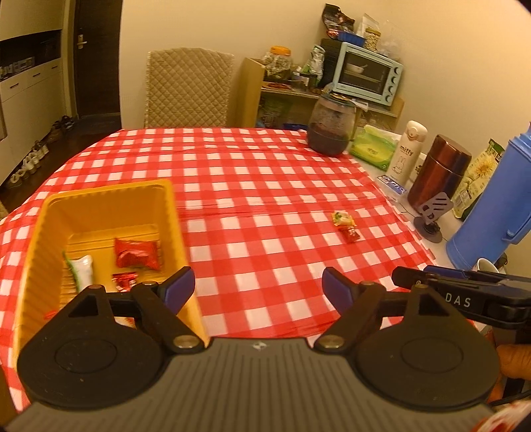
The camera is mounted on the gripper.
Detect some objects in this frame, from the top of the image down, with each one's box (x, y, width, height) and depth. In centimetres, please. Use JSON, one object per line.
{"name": "glass jar", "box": [363, 28, 18, 24], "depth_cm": 104.1}
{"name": "toaster oven", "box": [333, 42, 70, 64], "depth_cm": 118.0}
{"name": "glass jar", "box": [262, 46, 31, 34], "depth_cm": 115.4}
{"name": "beige quilted chair", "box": [144, 48, 90, 80], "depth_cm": 110.4}
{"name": "glass jar", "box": [307, 93, 48, 63], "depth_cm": 63.0}
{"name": "white thermos bottle", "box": [387, 121, 40, 65], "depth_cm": 55.6}
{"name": "green tissue pack", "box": [349, 125, 52, 46], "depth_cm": 68.6}
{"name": "brown metal thermos", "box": [407, 135, 64, 75], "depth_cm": 46.4}
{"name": "yellow plastic bin", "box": [13, 180, 195, 184], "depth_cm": 32.1}
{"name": "small wrapped candy", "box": [332, 211, 24, 16], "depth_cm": 45.2}
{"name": "red snack packet", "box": [339, 226, 21, 17], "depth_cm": 42.2}
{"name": "red snack packet", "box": [114, 238, 46, 32], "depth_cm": 28.8}
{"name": "red snack packet", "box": [112, 272, 26, 20], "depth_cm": 27.3}

